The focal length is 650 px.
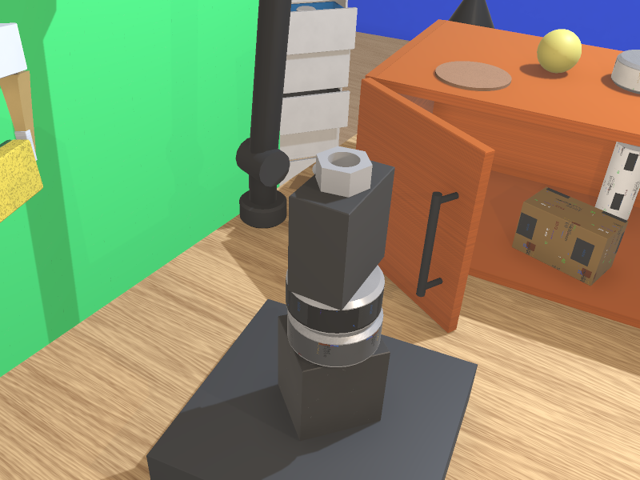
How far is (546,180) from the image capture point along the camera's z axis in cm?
112.4

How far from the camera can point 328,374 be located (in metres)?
0.566

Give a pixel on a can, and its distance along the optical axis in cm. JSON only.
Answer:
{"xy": [621, 182], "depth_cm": 98.8}

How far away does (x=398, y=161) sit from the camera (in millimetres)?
810

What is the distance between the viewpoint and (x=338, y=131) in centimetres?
246.8

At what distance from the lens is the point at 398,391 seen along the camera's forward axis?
2.170 ft

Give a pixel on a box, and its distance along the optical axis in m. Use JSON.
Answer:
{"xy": [569, 234], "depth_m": 0.886}

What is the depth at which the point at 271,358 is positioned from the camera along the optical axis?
2.274 ft

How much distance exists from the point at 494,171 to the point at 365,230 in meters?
0.721

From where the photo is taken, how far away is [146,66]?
3.751 feet

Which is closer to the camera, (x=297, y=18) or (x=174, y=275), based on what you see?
(x=174, y=275)

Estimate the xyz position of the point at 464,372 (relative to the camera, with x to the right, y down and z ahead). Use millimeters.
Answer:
(154, 141, 687)

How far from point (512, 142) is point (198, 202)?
2.194 feet

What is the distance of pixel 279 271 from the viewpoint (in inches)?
35.97

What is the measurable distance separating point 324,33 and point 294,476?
5.878ft

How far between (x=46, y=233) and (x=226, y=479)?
26.51 inches

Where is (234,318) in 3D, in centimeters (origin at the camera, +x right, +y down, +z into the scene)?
(-11.0, 10.1, 82.8)

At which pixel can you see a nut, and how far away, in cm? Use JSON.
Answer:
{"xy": [343, 177], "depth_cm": 47.1}

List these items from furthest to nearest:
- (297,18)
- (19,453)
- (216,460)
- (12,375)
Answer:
(297,18) > (12,375) > (19,453) > (216,460)

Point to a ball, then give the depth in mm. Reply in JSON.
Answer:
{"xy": [559, 50], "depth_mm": 842}

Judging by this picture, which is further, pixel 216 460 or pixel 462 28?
pixel 462 28
